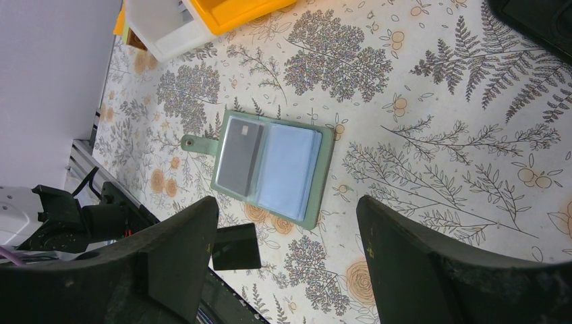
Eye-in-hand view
Looking at this picture, how long is the grey card? Answer: roughly 8.7cm
How far back from the lens is the grey card? Answer: roughly 35.4cm
